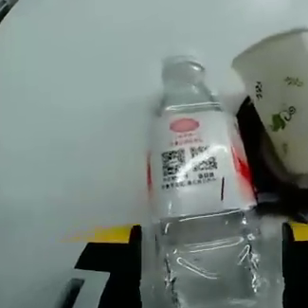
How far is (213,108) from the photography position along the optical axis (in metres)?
0.102

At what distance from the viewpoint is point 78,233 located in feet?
0.459

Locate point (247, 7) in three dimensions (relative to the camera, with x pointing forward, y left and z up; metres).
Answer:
(0.210, -0.122, 0.214)

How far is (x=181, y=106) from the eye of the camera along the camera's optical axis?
105 mm

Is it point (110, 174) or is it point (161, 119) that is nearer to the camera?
point (161, 119)

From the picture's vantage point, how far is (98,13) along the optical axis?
243 mm

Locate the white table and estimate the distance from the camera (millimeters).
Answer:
[53,97], 191 millimeters

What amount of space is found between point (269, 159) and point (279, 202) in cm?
3.3

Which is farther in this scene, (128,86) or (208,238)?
(128,86)

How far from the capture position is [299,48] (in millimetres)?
72

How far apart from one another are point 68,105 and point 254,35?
22.1 cm

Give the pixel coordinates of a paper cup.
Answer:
(296, 97)

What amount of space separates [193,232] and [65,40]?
27.8 centimetres

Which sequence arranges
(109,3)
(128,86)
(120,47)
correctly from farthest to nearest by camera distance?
(109,3) → (120,47) → (128,86)

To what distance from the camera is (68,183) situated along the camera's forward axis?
15.5 cm

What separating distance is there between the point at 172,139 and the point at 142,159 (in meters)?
0.059

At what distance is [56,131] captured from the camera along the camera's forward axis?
0.175 meters

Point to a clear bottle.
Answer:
[196, 192]

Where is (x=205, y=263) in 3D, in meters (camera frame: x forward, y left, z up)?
(0.078, -0.020, -0.049)

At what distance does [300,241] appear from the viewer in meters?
0.067
